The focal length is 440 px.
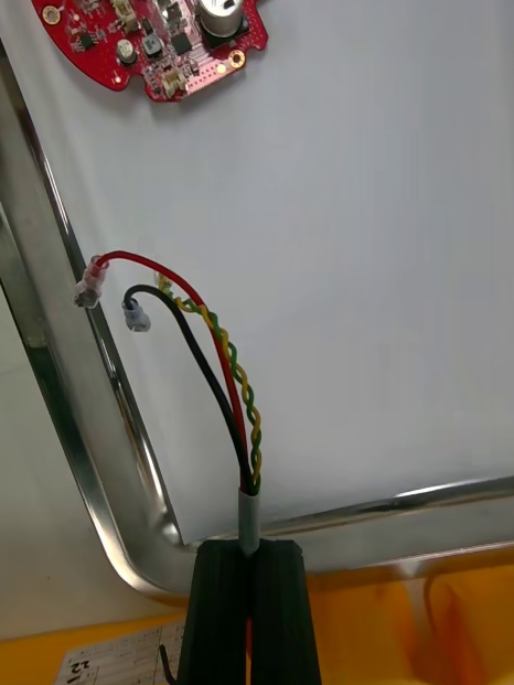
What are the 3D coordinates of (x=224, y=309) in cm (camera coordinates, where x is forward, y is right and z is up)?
(19.9, -1.5, 1.5)

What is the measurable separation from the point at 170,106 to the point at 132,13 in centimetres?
3.3

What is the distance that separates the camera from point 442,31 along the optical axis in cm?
16.6

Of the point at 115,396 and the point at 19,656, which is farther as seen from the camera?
the point at 19,656

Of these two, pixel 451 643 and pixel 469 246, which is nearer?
pixel 469 246

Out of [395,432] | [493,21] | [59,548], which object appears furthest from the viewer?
[59,548]

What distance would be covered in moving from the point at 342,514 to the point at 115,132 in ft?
0.675

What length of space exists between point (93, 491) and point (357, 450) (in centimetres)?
12.5

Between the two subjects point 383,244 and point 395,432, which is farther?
point 395,432

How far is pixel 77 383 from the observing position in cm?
18.8

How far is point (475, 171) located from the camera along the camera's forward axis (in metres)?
0.179

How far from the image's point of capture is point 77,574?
0.246m

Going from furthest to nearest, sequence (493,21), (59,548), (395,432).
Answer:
1. (59,548)
2. (395,432)
3. (493,21)

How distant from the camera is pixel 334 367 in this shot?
204 millimetres

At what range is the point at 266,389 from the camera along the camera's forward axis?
8.19 inches

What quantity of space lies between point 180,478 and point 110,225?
0.420ft

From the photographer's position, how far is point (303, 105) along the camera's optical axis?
17.4 cm

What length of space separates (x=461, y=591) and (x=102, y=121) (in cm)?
28.1

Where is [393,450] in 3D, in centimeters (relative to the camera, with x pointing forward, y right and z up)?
(21.3, 6.6, -5.3)

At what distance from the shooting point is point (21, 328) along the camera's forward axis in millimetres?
176

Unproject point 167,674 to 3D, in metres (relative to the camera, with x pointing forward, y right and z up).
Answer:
(0.205, -0.043, -0.159)

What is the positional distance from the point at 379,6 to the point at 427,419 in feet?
0.572

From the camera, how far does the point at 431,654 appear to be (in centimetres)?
22.0
